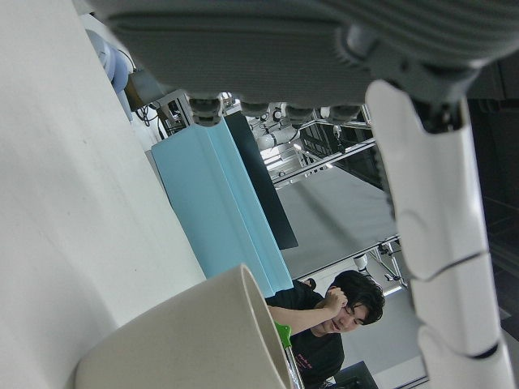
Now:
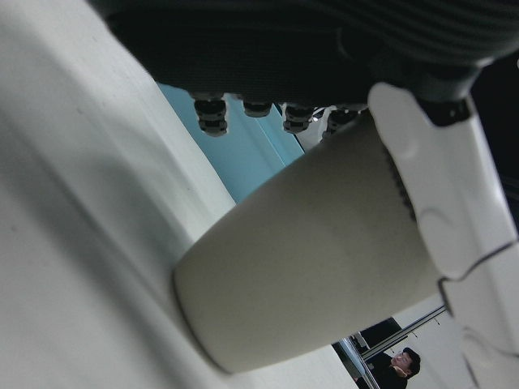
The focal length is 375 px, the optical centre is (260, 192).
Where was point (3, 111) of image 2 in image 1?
out of view
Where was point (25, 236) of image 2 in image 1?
out of view
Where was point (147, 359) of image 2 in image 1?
out of view
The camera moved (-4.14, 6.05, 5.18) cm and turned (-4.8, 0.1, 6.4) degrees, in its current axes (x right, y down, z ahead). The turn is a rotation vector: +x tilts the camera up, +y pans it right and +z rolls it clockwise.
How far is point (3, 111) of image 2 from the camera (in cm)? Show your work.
Same point in image 1: out of view, so can't triangulate
Depth ≈ 10.9 cm
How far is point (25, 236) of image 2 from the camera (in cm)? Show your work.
Same point in image 1: out of view, so can't triangulate
Depth ≈ 8.7 cm
